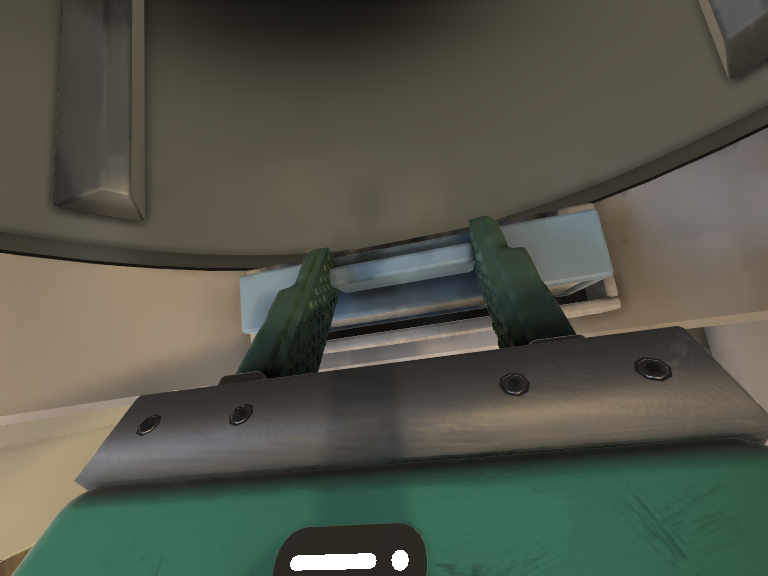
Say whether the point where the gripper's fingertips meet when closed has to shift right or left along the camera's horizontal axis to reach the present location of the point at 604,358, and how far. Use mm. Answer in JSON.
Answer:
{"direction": "right", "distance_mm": 29}

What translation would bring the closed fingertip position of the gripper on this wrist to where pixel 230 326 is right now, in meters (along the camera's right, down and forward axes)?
(-0.105, 0.040, 0.068)

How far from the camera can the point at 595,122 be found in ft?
0.767

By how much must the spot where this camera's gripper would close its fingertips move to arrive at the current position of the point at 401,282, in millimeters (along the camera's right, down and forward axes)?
(0, 13, 1)

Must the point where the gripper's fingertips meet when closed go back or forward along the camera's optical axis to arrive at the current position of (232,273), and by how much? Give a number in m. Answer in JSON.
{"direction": "forward", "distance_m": 0.076}

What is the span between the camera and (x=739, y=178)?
0.147 meters

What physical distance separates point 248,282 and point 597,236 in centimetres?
16.1

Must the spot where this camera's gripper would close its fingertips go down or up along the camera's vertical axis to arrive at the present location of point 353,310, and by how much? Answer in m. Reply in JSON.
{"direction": "down", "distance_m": 0.026}

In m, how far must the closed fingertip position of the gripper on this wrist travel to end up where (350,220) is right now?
0.161

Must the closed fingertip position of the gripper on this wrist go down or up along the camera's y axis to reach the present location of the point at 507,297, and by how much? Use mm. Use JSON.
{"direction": "down", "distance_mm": 18}

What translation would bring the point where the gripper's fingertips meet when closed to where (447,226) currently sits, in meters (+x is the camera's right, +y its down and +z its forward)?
(0.046, -0.036, 0.137)

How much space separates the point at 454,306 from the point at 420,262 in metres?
0.064

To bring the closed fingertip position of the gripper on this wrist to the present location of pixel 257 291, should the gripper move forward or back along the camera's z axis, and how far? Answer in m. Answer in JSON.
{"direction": "forward", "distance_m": 0.020}

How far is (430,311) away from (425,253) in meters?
0.070

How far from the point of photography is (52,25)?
0.228 metres

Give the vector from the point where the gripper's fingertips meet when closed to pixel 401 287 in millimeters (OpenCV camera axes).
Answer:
(1, 15, 6)

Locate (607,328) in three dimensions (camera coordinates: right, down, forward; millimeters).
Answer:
(122, 22, 189)

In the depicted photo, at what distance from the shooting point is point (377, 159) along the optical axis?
1.025 feet

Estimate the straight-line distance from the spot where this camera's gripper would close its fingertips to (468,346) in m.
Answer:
0.106

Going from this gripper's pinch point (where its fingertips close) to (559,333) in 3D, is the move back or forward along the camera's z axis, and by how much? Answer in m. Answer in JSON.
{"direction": "back", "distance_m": 0.072}
